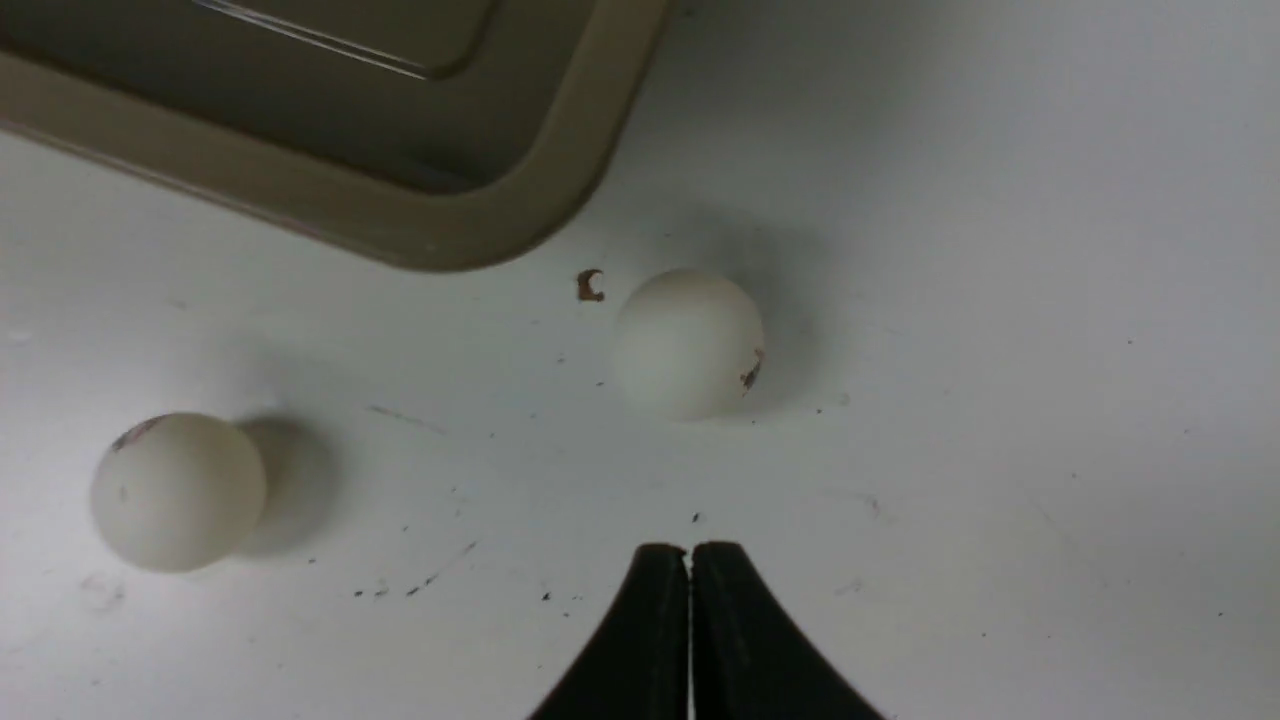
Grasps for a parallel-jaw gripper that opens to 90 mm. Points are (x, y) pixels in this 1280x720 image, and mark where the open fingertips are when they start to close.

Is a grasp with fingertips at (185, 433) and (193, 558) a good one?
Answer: No

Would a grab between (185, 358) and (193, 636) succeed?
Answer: Yes

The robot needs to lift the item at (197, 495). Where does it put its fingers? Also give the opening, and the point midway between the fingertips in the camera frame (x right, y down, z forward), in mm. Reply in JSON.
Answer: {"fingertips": [[195, 610], [211, 379]], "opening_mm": 62, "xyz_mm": [-123, 31, 246]}

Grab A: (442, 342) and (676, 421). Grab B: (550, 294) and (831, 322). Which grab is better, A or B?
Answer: B

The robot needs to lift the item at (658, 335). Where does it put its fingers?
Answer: [[578, 331], [792, 375]]

